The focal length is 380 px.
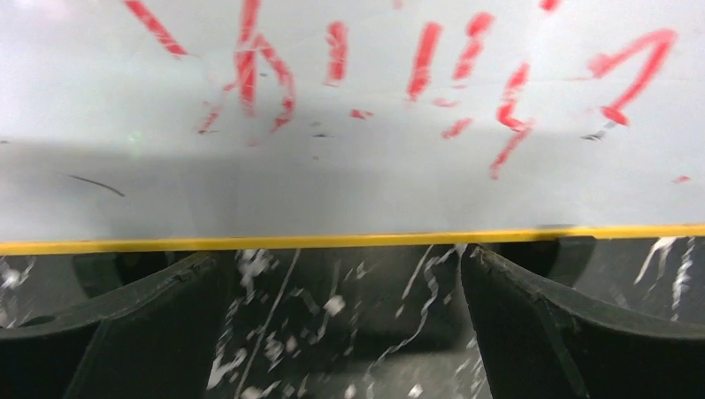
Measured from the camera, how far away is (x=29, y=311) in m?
0.15

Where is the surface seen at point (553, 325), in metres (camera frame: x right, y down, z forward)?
(0.044, 0.027, 0.082)

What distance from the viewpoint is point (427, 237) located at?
0.448 feet

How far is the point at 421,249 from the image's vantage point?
0.513 ft

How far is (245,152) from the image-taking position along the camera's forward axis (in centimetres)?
12.3

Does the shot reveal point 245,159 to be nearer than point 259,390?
Yes

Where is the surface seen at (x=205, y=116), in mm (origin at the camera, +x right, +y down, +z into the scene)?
(-46, -26, 120)

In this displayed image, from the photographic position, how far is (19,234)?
129 millimetres

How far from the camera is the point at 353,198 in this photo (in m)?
0.13

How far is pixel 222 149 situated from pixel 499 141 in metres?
0.09

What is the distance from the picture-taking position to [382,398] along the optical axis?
154 millimetres

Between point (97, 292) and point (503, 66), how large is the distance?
160 millimetres

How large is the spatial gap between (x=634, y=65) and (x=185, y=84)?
0.14 meters

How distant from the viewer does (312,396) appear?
15.2cm

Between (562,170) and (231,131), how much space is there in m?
0.11

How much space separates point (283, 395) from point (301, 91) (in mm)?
117

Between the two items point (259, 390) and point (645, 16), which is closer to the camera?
point (645, 16)

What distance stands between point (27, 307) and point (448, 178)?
0.17m

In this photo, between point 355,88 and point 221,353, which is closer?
point 355,88

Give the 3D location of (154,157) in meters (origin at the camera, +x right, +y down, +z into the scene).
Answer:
(-0.064, -0.014, 0.123)

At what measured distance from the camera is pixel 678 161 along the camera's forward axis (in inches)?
5.13
